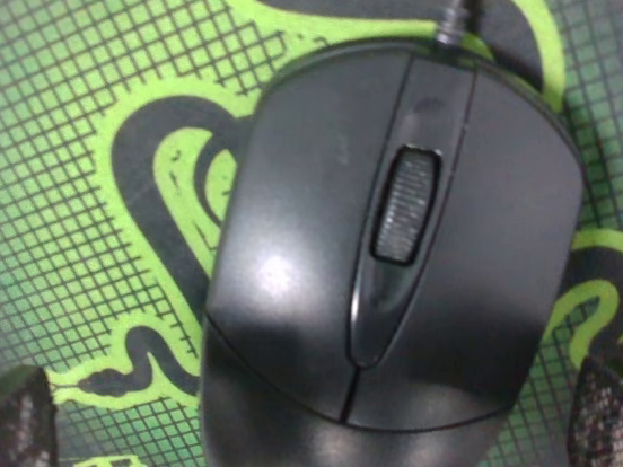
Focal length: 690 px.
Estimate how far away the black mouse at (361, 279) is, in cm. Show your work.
True span ≈ 5.7 cm
Edges: (220, 245), (546, 325)
Span in the image = √((546 - 220)² + (325 - 245)²) = 336 px
Distance from the camera = focal length × true span / span in the image = 690 × 5.7 / 336 = 11.7 cm
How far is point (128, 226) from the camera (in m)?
0.149
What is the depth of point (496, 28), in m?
0.122
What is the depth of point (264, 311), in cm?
11.9
